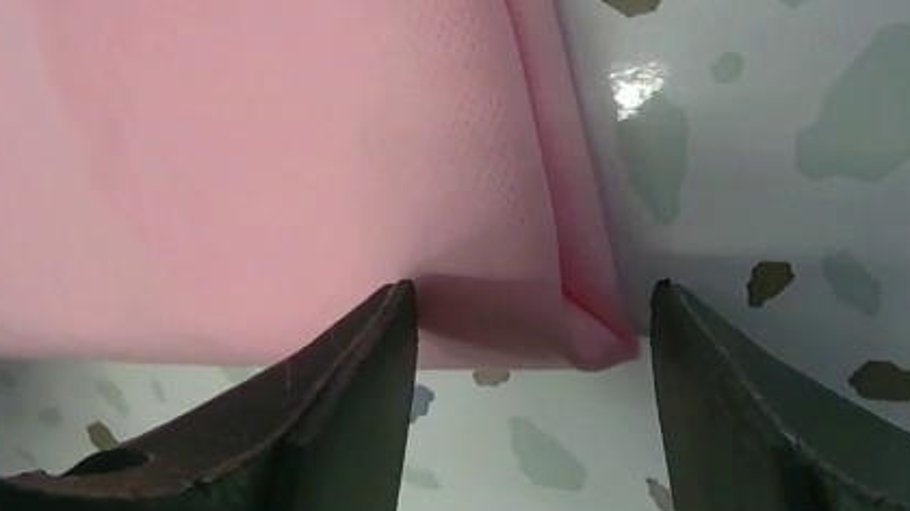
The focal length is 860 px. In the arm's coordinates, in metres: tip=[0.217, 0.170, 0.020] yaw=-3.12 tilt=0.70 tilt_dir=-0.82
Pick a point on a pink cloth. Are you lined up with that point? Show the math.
Pink cloth: pixel (200, 66)
Going straight down, the gripper lands at: (533, 306)
Gap right in the image ≈ -0.068 m
Gap up in the image ≈ 0.037 m
Image right, in the arm's axes = (cos(yaw), sin(yaw)) = (cos(-3.12), sin(-3.12)) = (-1.000, -0.022)
Image up, in the arm's axes = (-sin(yaw), cos(yaw)) = (0.022, -1.000)
Move = gap right · image right + gap up · image up = -0.068 · (-1.000, -0.022) + 0.037 · (0.022, -1.000) = (0.069, -0.036) m
Goal = tip + move = (0.217, 0.170) + (0.069, -0.036) = (0.286, 0.134) m
Length of the move = √(0.069² + (-0.036)²) = 0.078 m
Lined up (within 0.02 m)? 0.078 ≥ 0.02, so no
